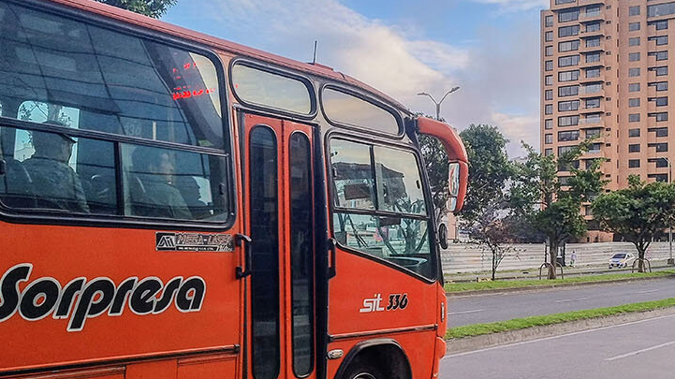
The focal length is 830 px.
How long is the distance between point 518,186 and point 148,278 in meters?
39.5

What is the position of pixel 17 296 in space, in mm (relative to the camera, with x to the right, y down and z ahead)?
(-1688, 578, 4730)

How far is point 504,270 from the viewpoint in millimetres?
55557

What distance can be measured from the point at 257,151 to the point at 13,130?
1.83 m

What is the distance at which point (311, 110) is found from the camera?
679 centimetres

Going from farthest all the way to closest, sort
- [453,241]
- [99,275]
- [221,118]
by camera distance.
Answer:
[453,241]
[221,118]
[99,275]

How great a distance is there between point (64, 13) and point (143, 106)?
709 mm

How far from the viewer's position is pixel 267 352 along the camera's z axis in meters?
6.14

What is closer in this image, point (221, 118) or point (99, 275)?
point (99, 275)

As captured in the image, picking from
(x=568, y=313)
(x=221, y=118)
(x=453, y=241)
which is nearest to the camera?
(x=221, y=118)

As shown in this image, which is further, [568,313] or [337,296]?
[568,313]

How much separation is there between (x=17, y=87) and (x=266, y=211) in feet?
6.34

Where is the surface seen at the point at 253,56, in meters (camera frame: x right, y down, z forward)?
(-0.61, -0.99, 6.46)

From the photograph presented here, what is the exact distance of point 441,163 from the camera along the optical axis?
41306 millimetres

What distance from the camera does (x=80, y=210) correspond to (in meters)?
5.10

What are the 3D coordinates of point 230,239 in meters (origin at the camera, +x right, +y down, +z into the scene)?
(-0.72, 0.35, 5.92)

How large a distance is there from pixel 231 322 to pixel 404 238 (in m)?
2.17

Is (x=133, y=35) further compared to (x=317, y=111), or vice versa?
(x=317, y=111)

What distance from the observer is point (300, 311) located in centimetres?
643

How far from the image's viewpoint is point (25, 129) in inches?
195

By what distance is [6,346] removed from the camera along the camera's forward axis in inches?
183

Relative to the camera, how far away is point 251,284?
6.05m

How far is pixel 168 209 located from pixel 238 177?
0.66 meters
